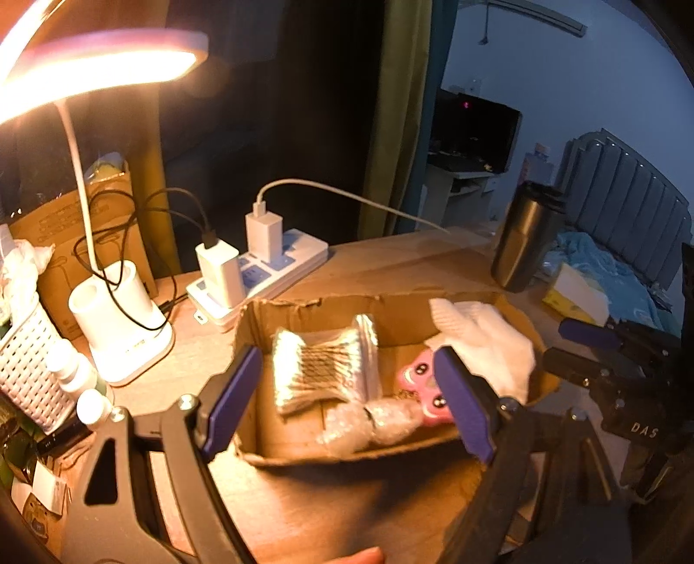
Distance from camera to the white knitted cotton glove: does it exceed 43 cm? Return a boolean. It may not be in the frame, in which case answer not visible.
false

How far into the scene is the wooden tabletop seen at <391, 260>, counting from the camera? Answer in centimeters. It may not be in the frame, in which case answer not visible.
40.1

